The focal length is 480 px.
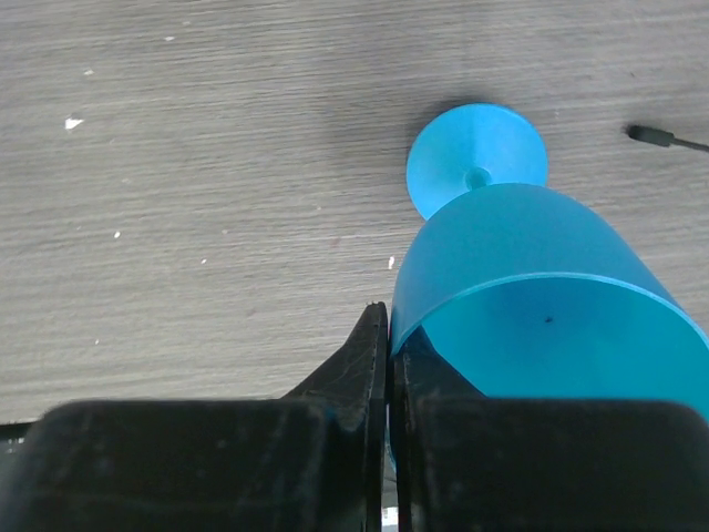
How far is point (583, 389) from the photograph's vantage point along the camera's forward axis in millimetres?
137

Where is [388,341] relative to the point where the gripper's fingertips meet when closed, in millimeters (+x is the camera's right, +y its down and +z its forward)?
(-4, 1, -35)

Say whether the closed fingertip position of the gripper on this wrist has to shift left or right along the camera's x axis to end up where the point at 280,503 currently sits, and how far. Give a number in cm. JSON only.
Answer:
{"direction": "left", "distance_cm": 1.7}

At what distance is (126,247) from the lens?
0.292 metres

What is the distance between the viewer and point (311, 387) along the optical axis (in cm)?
8.8

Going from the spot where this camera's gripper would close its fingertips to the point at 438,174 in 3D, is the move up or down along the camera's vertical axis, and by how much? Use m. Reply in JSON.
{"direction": "up", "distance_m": 0.065}

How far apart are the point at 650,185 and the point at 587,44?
0.299 ft

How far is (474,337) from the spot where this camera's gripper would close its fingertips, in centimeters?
3.0

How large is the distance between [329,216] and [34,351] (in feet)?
0.691

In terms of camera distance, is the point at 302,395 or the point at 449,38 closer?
the point at 302,395

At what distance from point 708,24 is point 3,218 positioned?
0.397 m

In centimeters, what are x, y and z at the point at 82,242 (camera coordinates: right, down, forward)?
(-15.6, -1.4, 29.1)

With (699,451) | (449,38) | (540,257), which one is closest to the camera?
(699,451)

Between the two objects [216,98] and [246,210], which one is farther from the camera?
[246,210]

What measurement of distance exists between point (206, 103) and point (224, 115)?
1.0cm

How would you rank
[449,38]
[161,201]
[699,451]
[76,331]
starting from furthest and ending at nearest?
[76,331] → [161,201] → [449,38] → [699,451]

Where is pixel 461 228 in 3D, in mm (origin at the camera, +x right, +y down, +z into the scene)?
(30, -10, 130)

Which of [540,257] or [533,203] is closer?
[540,257]

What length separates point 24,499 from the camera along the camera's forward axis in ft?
0.107

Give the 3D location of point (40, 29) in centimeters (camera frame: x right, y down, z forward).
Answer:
(-15.1, -11.4, 24.6)

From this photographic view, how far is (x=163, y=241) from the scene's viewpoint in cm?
29.0

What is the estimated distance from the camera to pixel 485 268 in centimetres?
10.6

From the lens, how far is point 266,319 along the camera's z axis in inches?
12.21

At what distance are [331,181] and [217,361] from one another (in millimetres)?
144

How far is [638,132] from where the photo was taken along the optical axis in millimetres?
247

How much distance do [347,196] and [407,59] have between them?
0.080 m

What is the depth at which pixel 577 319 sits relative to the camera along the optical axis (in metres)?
0.150
